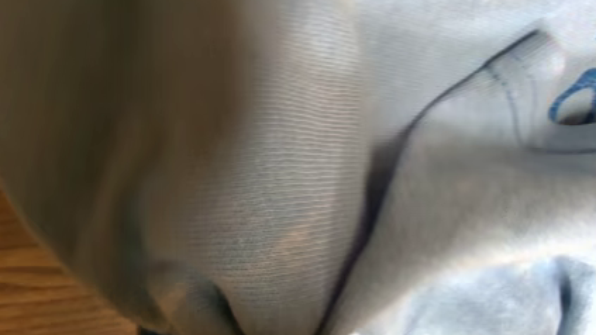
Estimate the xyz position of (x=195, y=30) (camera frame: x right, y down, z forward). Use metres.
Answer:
(-0.023, -0.031, 0.102)

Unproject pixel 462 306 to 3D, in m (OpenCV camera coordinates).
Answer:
(0.057, 0.048, 0.159)

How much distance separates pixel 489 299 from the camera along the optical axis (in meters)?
0.160

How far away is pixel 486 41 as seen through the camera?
0.428 feet

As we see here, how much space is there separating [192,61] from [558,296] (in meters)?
0.155

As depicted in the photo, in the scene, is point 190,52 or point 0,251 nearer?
point 190,52

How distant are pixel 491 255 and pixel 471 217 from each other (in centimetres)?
1.5

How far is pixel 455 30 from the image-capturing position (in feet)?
0.413

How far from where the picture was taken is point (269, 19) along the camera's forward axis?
9.7 cm

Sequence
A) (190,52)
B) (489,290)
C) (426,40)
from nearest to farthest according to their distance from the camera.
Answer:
(190,52) → (426,40) → (489,290)

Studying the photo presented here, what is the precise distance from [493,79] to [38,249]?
5.82 inches

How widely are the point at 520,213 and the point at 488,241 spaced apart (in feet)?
0.042

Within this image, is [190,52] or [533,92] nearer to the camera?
[190,52]

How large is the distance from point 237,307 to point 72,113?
7.0 cm

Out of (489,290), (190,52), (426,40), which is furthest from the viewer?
(489,290)

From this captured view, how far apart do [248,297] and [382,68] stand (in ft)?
0.233

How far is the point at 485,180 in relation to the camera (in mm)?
137

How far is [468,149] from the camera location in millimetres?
138

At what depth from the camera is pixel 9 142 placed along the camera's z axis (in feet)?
0.402

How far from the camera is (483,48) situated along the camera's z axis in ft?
0.431

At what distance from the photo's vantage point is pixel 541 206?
0.139 m

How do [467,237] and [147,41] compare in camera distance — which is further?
[467,237]

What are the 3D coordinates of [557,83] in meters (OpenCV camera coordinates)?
(0.077, -0.025, 0.140)
